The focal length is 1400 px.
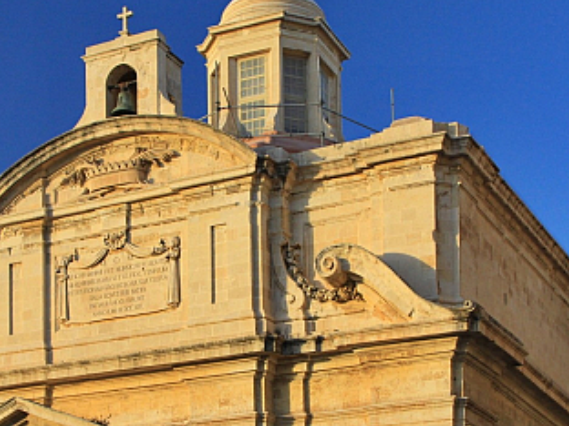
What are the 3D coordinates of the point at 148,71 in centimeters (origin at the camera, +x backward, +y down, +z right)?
(-2886, -292, -280)

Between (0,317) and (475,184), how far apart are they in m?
9.60

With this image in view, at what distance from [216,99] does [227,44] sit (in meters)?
1.28

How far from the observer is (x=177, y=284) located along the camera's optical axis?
2586 centimetres

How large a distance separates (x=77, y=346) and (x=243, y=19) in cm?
903

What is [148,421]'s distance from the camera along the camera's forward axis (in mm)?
25401

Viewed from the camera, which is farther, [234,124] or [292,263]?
[234,124]

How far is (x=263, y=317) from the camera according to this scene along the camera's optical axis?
80.9 feet

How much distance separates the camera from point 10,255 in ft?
91.1

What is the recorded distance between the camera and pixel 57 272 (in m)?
27.2

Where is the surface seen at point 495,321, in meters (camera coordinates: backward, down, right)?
(-24.19, 1.86, 3.61)

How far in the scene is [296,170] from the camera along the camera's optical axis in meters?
25.8

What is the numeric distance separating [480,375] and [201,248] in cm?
557

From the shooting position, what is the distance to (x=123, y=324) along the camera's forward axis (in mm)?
26253

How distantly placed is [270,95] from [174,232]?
5.61 meters

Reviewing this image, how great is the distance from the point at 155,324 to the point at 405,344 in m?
5.12

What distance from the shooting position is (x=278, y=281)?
2523 centimetres

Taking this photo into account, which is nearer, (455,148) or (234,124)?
(455,148)

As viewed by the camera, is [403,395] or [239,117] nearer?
[403,395]

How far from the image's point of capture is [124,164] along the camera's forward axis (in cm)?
2745

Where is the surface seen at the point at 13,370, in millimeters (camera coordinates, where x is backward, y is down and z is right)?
(-26662, 3027, -5197)
